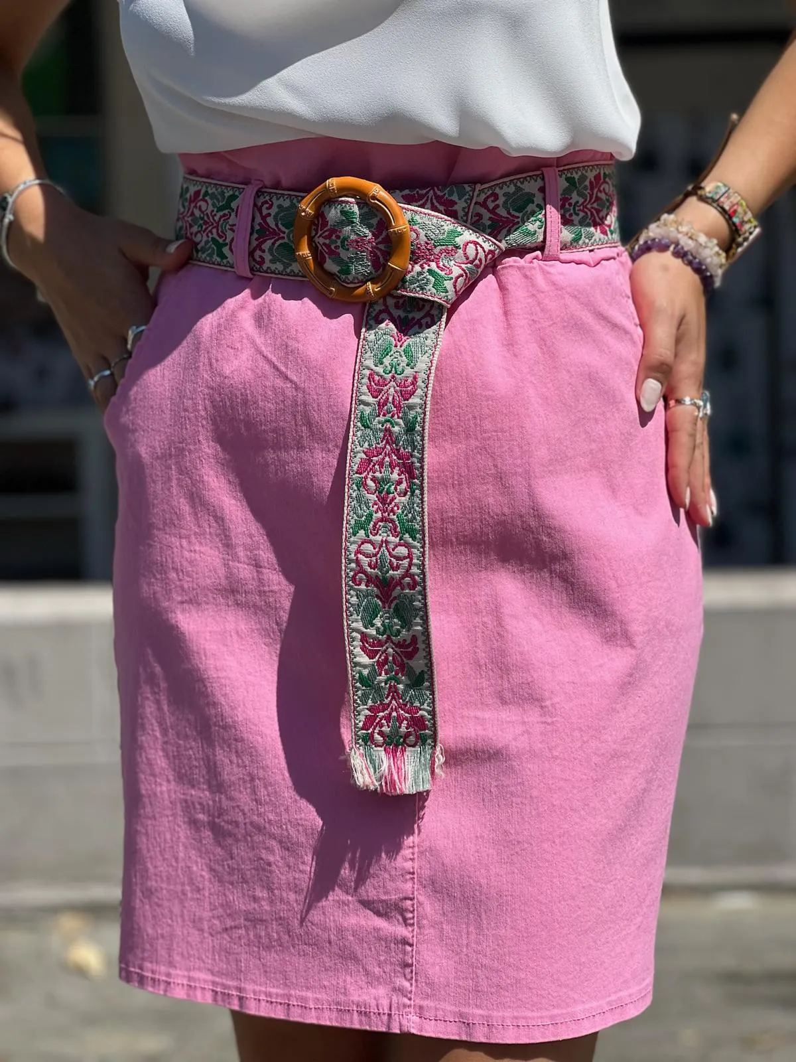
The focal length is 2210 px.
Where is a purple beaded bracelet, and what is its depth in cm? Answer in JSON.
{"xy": [677, 254], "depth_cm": 149.8}
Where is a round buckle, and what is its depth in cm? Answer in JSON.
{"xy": [393, 227], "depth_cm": 137.2}
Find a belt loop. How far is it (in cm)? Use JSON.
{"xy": [244, 228], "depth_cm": 142.1}
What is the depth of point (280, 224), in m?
1.41
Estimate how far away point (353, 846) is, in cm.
141.5
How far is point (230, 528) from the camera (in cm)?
141.5
